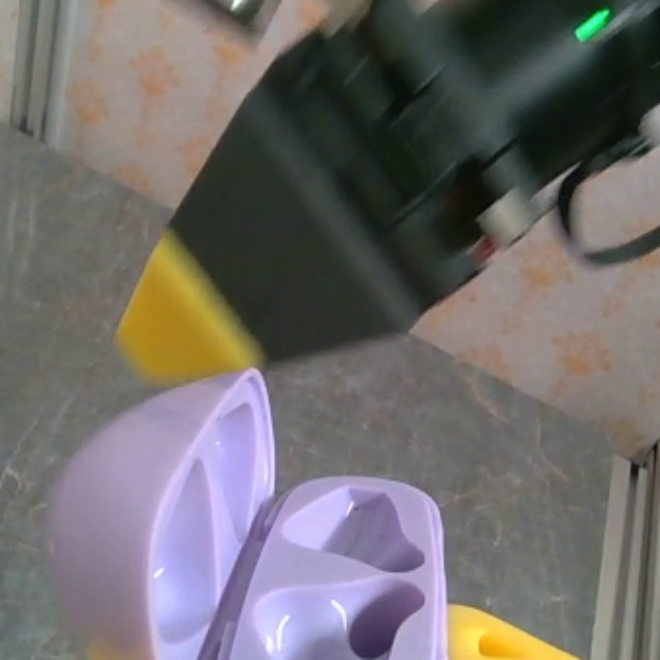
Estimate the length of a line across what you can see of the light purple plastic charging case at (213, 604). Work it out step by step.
Real size ≈ 3.6 cm
Edge pixels: (63, 604), (444, 604)
Size in pixels = 444 - 63 = 381 px
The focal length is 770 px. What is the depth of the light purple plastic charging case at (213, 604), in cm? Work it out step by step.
Depth = focal length × real size / size in pixels = 770 × 3.6 / 381 = 7.3 cm
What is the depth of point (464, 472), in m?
0.584
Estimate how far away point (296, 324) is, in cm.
16.3
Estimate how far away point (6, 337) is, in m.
0.535
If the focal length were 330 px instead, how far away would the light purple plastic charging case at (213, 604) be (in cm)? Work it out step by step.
Depth = focal length × real size / size in pixels = 330 × 3.6 / 381 = 3.1 cm
